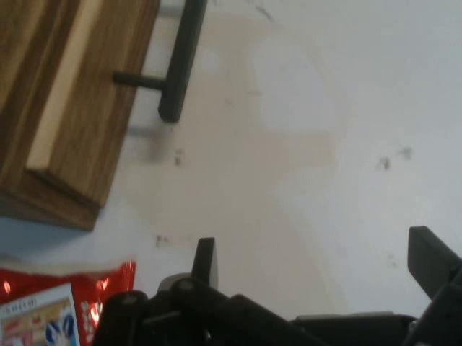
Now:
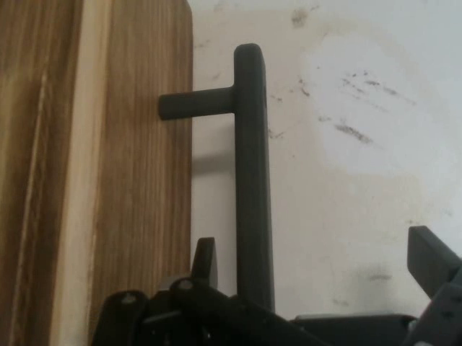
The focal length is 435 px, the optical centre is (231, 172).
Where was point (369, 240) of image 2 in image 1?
[254, 72]
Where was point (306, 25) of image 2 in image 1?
out of view
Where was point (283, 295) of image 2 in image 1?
[194, 92]
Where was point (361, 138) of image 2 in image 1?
[266, 17]
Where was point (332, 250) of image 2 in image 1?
[231, 74]
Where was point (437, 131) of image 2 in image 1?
[310, 23]
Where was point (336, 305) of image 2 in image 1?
[224, 102]
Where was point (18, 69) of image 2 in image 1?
out of view
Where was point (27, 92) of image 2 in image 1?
out of view
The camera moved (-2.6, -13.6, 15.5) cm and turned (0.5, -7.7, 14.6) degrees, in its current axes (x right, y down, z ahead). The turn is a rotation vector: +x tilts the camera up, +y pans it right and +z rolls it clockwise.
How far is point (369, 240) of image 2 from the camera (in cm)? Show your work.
Match in image 1: (254, 72)
Lens distortion: small
Corrected for the turn = (254, 72) rotated by (-0.5, 7.7, -14.6) degrees = (287, 65)
Parallax in y = 65 - 240 = -175 px
Pixels from centre = 65 - 172 = -107 px
Depth = (focal length * move down - pixels from centre * move ahead) / parallax = (435 * (-13.6) - (-107) * 15.5) / (-175) = (-5916 - (-1658.5)) / (-175) = -4257.5 / (-175) = 24.3 cm
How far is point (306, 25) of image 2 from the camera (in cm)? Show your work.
Match in image 1: out of view, so can't triangulate
Depth by eye ~ 29.4 cm
